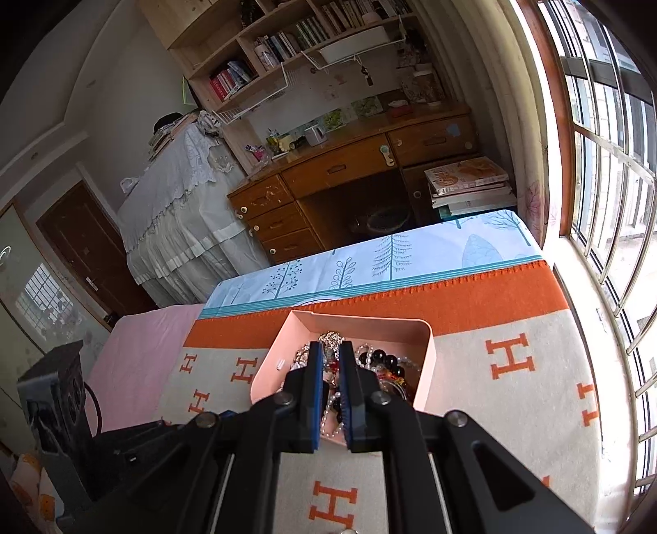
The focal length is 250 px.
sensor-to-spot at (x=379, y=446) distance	6.1 centimeters
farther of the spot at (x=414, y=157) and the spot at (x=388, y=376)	the spot at (x=414, y=157)
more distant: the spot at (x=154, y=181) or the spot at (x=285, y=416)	the spot at (x=154, y=181)
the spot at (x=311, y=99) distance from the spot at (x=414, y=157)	79.3 centimeters
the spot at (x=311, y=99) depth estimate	116.7 centimeters
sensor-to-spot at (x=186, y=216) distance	123.9 centimeters
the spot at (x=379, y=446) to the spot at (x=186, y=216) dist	150.6 centimeters
